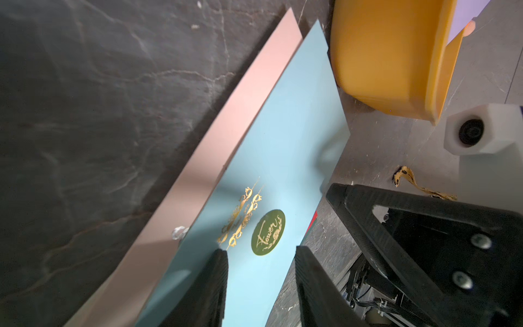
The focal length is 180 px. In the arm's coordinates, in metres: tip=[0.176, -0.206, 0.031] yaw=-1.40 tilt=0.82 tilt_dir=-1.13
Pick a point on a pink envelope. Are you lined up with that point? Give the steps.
Pink envelope: at (113, 307)
Where the gripper would land, going straight down: (241, 244)
Error right in the picture: about -0.057 m
Error up in the picture: about 0.006 m, ignoring height (the point only appears below the landing spot because of the viewpoint)
Picture right, in the arm's axes = (cos(yaw), sin(yaw)) = (cos(-1.40), sin(-1.40)) = (0.170, -0.985)
Picture up, in the arm's axes = (-sin(yaw), cos(yaw)) = (0.985, 0.170)
Move = error right * picture right + error up * picture up = -0.057 * (0.170, -0.985) + 0.006 * (0.985, 0.170) = (-0.004, 0.057) m
Target = tip + move = (0.176, -0.206) + (-0.004, 0.057) = (0.172, -0.149) m
Distance to move = sqrt((-0.004)^2 + 0.057^2) = 0.057 m
Lined up (within 0.02 m)? 0.057 >= 0.02, so no
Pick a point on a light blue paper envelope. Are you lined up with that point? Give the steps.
Light blue paper envelope: at (286, 158)
Where the gripper would land, going straight down: (241, 244)
Error right in the picture: about 0.039 m
Error up in the picture: about 0.041 m
Picture right, in the arm's axes = (cos(yaw), sin(yaw)) = (cos(-1.40), sin(-1.40)) = (0.170, -0.985)
Picture up, in the arm's axes = (-sin(yaw), cos(yaw)) = (0.985, 0.170)
Move = error right * picture right + error up * picture up = 0.039 * (0.170, -0.985) + 0.041 * (0.985, 0.170) = (0.047, -0.031) m
Target = tip + move = (0.176, -0.206) + (0.047, -0.031) = (0.223, -0.237) m
Distance to move = sqrt(0.047^2 + (-0.031)^2) = 0.056 m
Lined up (within 0.02 m)? 0.056 >= 0.02, so no
